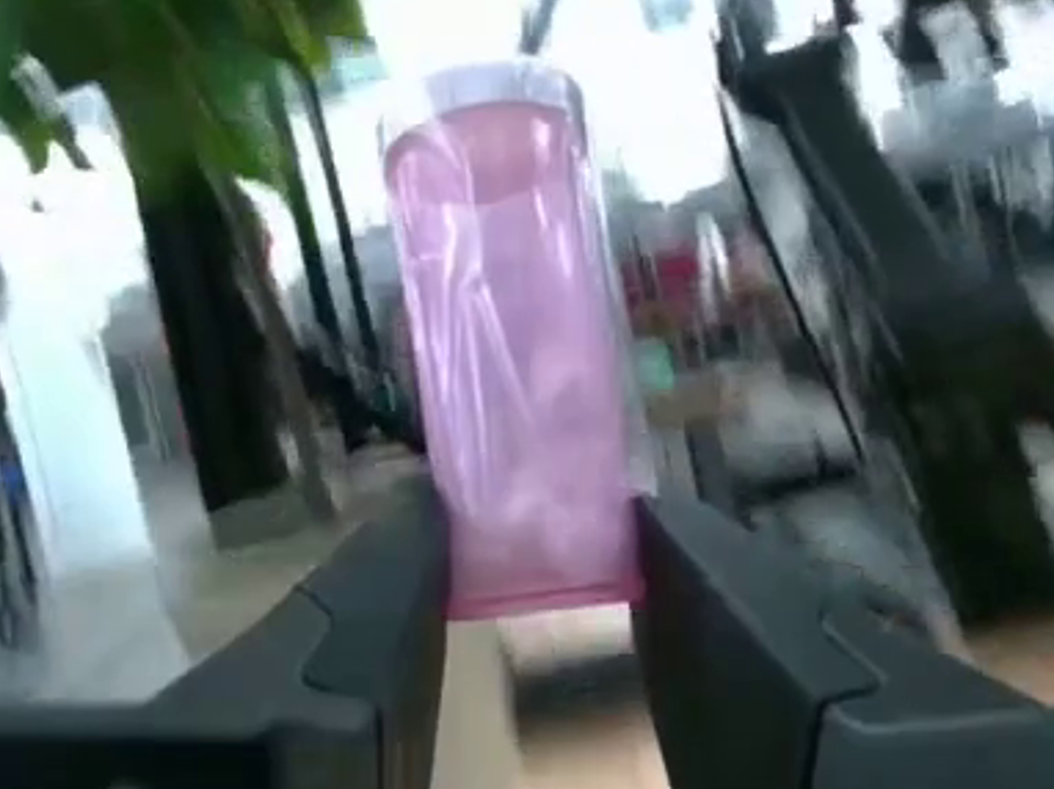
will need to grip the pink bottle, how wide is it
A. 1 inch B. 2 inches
A
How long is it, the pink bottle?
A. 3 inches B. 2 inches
A
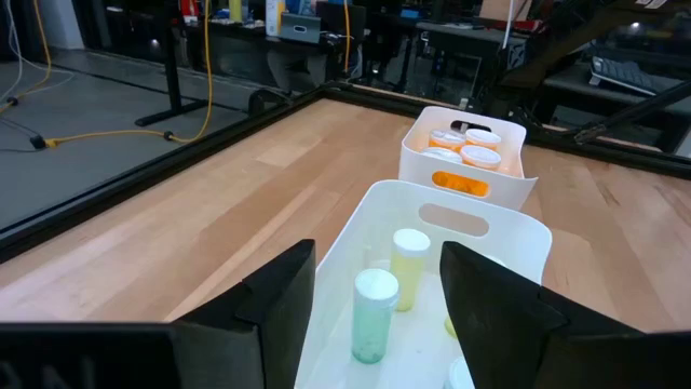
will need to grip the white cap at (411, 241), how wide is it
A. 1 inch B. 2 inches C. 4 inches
A
